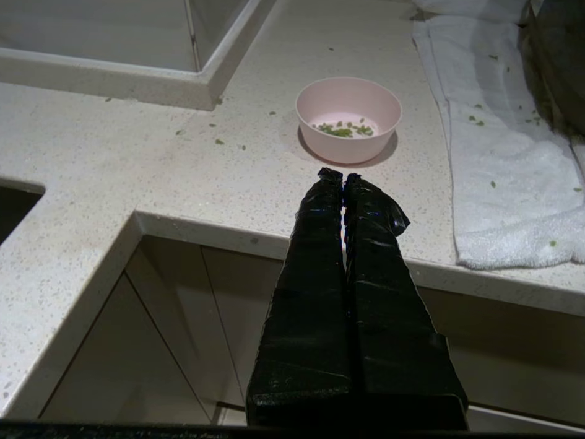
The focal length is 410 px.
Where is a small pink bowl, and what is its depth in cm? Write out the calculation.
Pixel: (339, 99)
Edge pixels: (299, 120), (399, 120)
Span in the image = 399 − 299 = 100 px
True span ≈ 11.5 cm
Distance = focal length × true span ÷ span in the image = 410 × 11.5 ÷ 100 = 47.1 cm
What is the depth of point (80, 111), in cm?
50.4
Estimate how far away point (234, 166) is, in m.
0.45
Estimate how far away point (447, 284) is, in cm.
39.0
